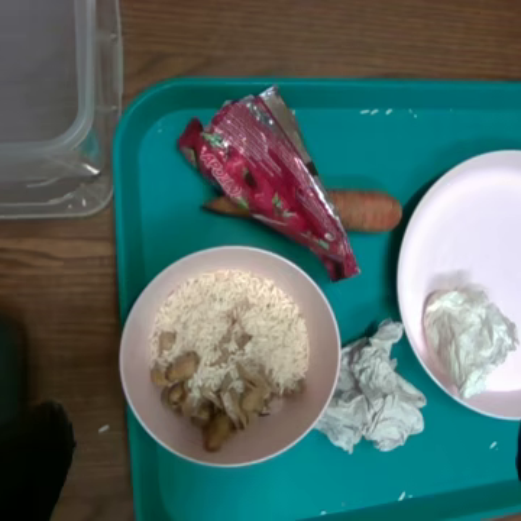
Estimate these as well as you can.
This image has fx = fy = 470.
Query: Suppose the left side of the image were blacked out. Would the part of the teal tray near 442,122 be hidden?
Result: no
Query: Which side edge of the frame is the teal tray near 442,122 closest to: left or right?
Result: right
